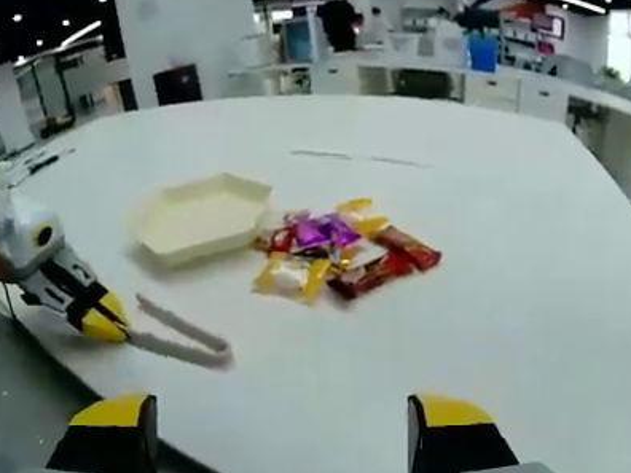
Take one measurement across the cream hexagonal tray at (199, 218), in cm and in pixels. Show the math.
Physical size ≈ 20.1 cm
Opposite edges: (136, 236), (268, 199)
Size in pixels = √((268 − 136)² + (236 − 199)²) = 137 px
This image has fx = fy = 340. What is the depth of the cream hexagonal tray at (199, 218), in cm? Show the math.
Depth = focal length × physical size / size in pixels = 340 × 20.1 / 137 = 49.9 cm
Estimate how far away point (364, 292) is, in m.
0.332
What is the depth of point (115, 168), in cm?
79.7
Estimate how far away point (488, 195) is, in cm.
45.5
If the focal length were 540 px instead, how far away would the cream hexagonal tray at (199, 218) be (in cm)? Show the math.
Depth = focal length × physical size / size in pixels = 540 × 20.1 / 137 = 79.2 cm
